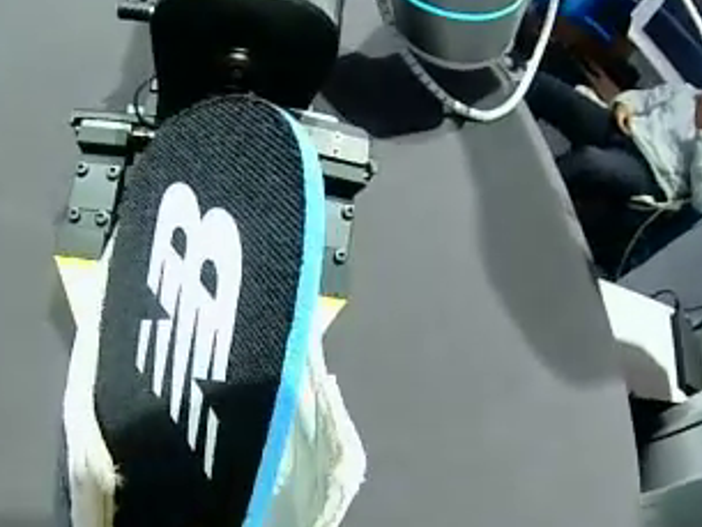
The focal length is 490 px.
What's the camera depth reading for the spot at pixel column 548, row 185? Tell me briefly. Answer: Depth: 45 centimetres.
Need depth of the insole located at column 203, row 318 from the camera. Tell me briefly. Answer: It's about 11 centimetres away.
The spot at pixel column 116, row 72 is less than 20 centimetres from camera, true? Answer: no
What's the camera's distance to the spot at pixel column 546, row 182? Tell me briefly. Answer: I'd estimate 45 centimetres.
Need depth of the spot at pixel column 284, row 390 from the camera. Tell me briefly. Answer: Roughly 9 centimetres from the viewpoint.
